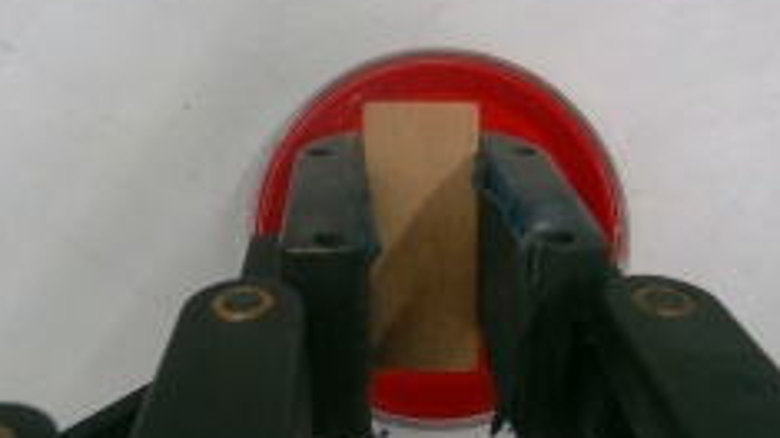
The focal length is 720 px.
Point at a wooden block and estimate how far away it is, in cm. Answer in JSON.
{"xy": [419, 134], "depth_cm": 10.1}
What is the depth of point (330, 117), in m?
0.154
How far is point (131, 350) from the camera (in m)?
0.170
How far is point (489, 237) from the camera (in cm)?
9.7
